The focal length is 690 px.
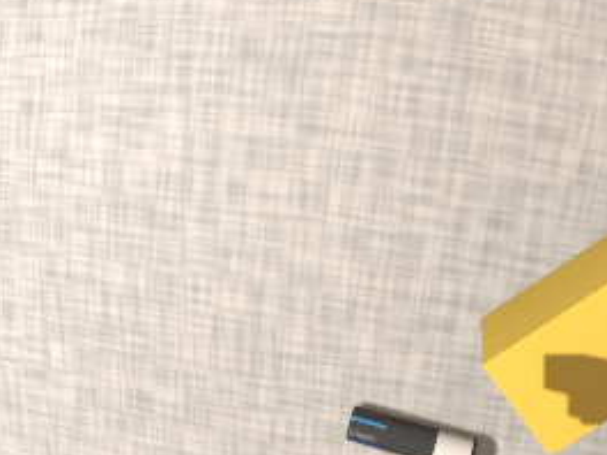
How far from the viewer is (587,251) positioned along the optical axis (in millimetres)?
229

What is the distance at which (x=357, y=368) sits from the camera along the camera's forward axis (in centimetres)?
26.4

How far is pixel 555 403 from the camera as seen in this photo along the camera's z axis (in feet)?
0.660

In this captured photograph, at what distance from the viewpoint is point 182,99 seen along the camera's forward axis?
259mm

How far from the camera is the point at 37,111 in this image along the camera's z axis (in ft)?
0.903

